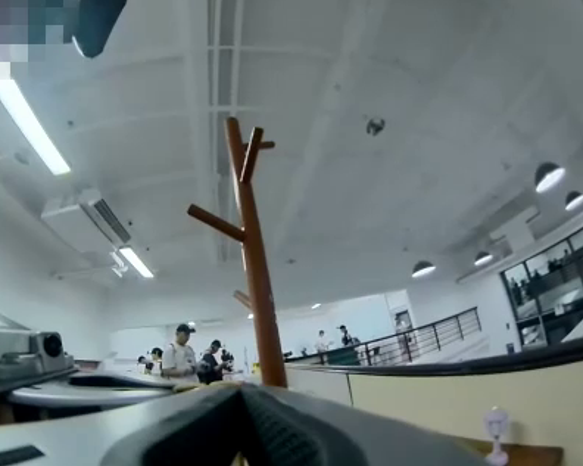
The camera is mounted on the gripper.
> What's the camera's distance to pixel column 121, row 305? Roughly is fine. Don't use digits.
Thirteen feet
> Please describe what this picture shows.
The picture shows a low-angle view of a large indoor room with a branched wooden stand in the foreground, several people in the background, and lights mounted on a pale ceiling.
> Estimate, in the real 3D scene, the distance from the rack @ column 255, row 276 to pixel column 284, row 297. Roughly is fine. Don't use digits.
Sixteen feet
> Next: the rack @ column 255, row 276 or pixel column 284, row 297, which is closer to the camera?
The rack @ column 255, row 276
> How far into the scene is pixel column 284, row 199, counting from the camera? Roughly is fine. Don't use digits.
Thirteen feet
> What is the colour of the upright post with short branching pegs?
The upright post is reddish brown.
